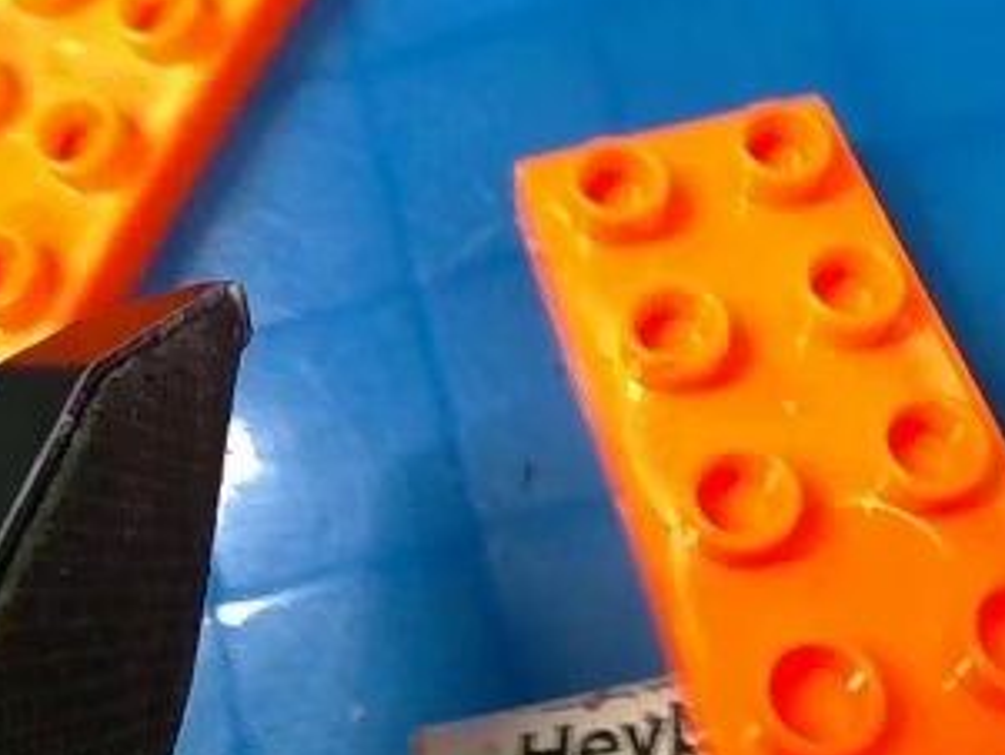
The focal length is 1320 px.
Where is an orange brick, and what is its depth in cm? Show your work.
Position in the image: (816, 459)
Edge pixels: (625, 521), (983, 400)
Apparent size = √((983 − 625)² + (521 − 400)²) = 378 px
Physical size ≈ 3.2 cm
Distance = focal length × physical size ÷ apparent size = 1320 × 3.2 ÷ 378 = 11.2 cm
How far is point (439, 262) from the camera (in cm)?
13.4
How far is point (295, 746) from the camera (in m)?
0.12
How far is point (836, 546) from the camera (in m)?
0.11
